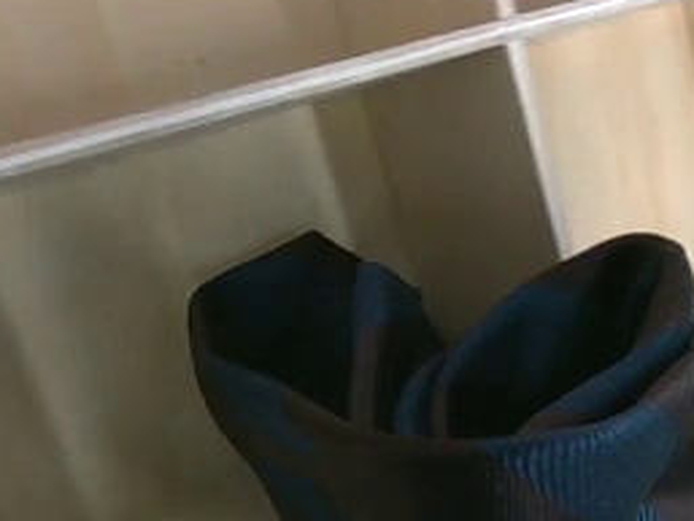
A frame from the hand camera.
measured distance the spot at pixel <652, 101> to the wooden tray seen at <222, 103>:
5.5 inches
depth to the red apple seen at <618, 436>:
No red apple in view
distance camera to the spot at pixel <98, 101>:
7.4 inches
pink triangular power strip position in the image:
Pink triangular power strip not found
